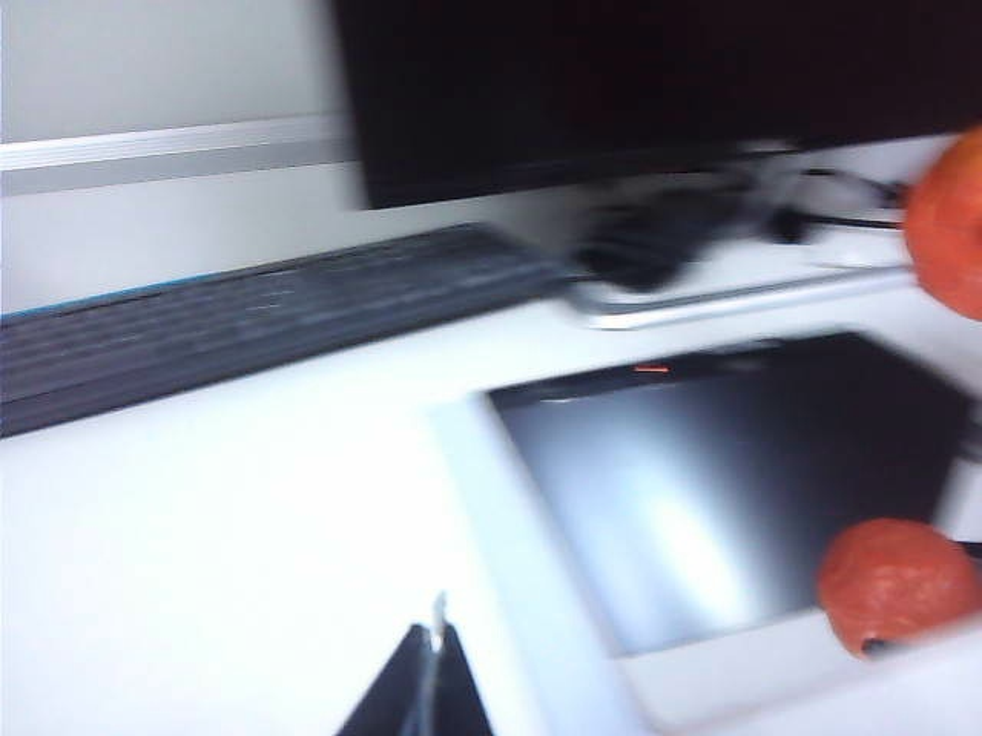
how far do the fingers have to go forward to get to the black keyboard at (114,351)
1) 58.7 cm 2) 26.5 cm 3) 39.5 cm
2
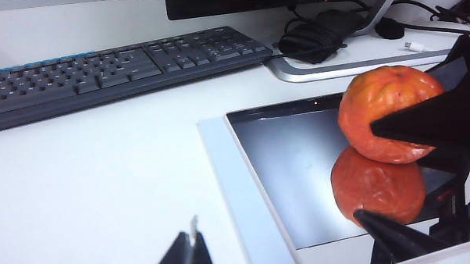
how far do the fingers have to go forward to get to the black keyboard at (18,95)
1) 26.0 cm 2) 48.0 cm
1
